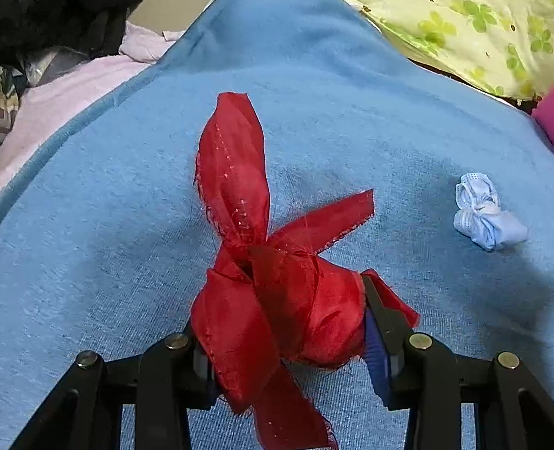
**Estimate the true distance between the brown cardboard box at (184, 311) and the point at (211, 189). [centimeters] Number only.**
Brown cardboard box not found

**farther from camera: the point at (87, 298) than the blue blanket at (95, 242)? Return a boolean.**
False

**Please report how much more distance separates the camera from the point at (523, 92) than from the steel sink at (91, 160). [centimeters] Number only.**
Not in view

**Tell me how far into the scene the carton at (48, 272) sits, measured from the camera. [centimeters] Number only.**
Carton not visible

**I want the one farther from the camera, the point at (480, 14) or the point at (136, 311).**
point at (480, 14)

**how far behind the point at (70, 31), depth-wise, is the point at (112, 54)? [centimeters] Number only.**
7.6

